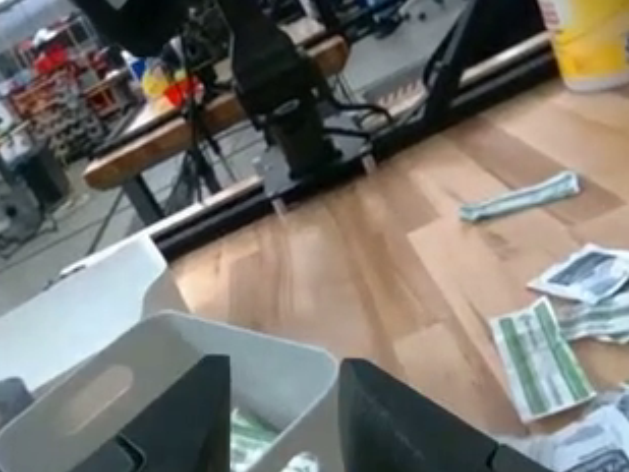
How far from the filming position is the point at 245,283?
586mm

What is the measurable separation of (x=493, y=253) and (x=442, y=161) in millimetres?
200

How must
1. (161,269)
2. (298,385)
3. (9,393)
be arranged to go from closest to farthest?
1. (298,385)
2. (9,393)
3. (161,269)

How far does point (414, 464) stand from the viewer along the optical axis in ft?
0.247

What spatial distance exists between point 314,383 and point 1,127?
4.692 metres

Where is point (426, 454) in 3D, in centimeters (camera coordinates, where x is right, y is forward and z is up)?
(1.2, 7.3, -2.4)

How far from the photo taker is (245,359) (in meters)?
0.358

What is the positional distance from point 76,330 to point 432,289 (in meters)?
0.288

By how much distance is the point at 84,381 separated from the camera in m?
0.382

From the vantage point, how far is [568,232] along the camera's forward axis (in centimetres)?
43.3

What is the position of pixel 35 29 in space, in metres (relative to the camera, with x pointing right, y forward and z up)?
(-1.949, 4.498, 1.443)

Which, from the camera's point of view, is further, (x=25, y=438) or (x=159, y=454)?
(x=25, y=438)

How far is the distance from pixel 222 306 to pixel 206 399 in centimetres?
48.5

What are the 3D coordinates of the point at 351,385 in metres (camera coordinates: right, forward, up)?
(0.005, 0.098, -0.022)

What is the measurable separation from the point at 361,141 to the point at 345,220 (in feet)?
0.475

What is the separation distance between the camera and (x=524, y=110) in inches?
25.73

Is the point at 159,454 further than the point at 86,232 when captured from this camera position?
No

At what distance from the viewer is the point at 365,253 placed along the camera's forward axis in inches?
20.99

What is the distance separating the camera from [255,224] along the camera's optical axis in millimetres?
710

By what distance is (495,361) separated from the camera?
351mm

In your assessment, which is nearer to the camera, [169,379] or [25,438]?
[25,438]

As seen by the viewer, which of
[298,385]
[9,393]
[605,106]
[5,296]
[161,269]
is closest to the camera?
[298,385]

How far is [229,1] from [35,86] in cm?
431.5
